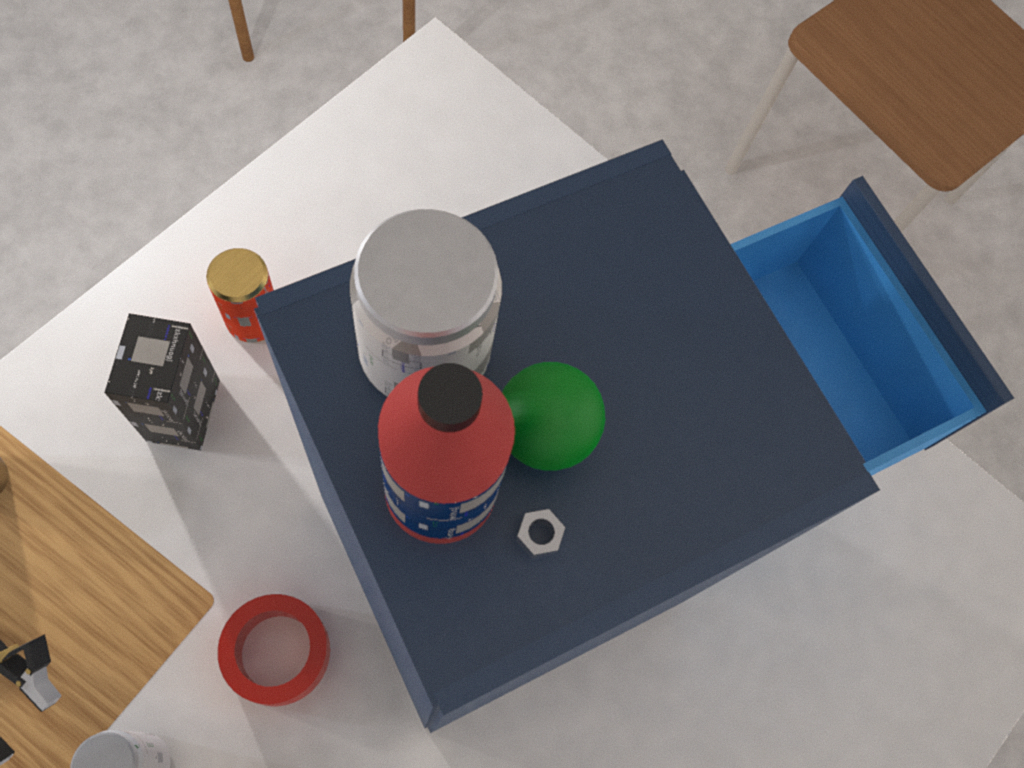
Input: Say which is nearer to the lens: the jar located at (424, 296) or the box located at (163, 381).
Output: jar
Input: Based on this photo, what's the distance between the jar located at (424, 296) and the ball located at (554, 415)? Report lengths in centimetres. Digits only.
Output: 10.4
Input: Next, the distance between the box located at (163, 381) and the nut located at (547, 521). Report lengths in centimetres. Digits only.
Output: 53.4
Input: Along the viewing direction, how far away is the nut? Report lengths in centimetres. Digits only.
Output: 60.8
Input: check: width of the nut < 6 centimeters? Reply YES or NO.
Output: YES
